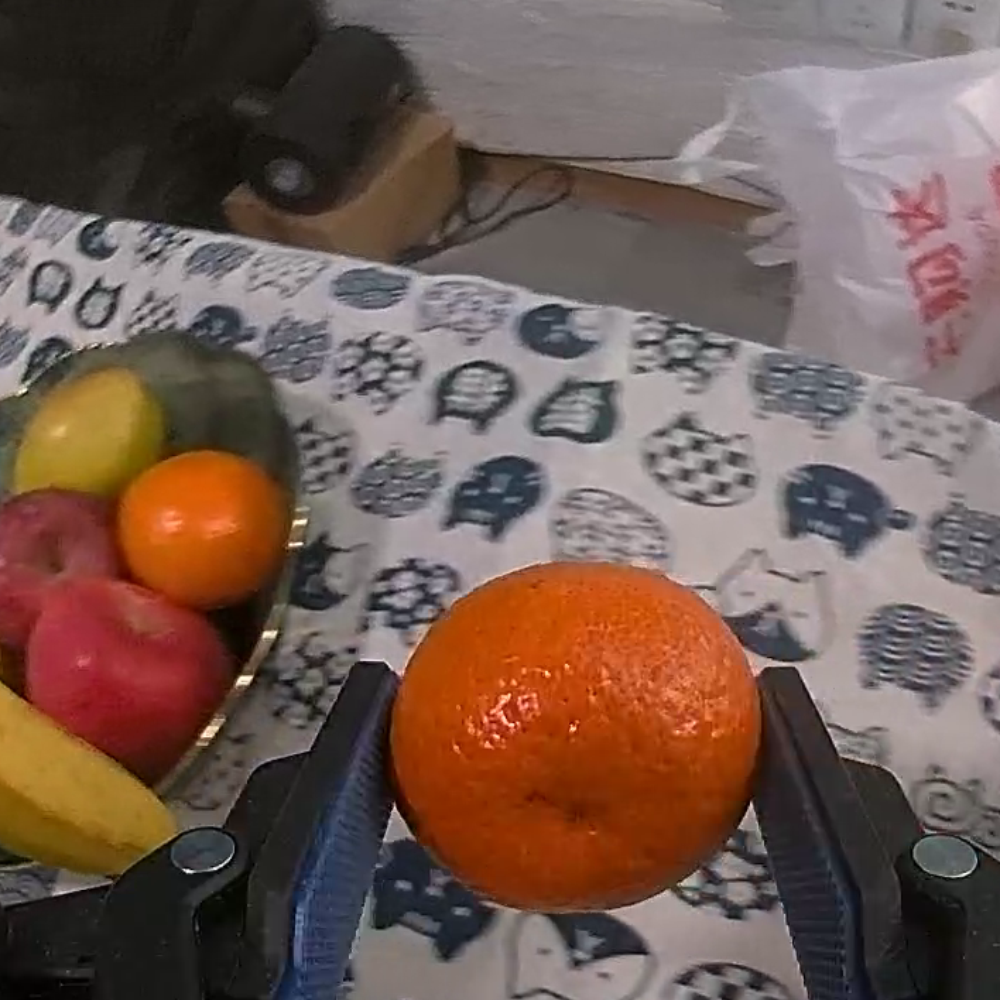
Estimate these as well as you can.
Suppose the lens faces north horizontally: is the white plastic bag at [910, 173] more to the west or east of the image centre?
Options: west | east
east
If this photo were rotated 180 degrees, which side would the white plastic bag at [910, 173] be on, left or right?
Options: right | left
left
